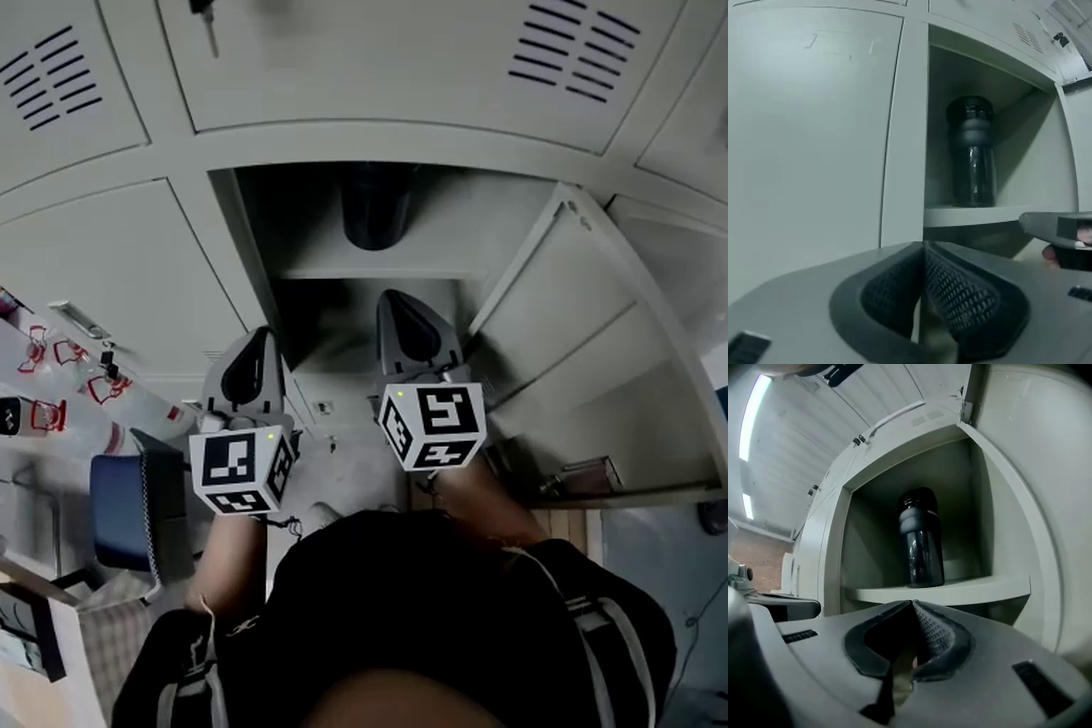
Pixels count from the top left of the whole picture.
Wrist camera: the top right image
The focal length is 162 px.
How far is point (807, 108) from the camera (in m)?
0.10
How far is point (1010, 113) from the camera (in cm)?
37.2
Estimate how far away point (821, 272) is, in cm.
6.0
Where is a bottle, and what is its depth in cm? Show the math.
Pixel: (973, 152)
Opposite edges: (950, 152), (993, 151)
Size in pixels = √((993 − 950)² + (152 − 151)²) = 43 px
Actual size ≈ 7.2 cm
Distance from the camera = focal length × actual size / size in pixels = 162 × 7.2 / 43 = 27.1 cm
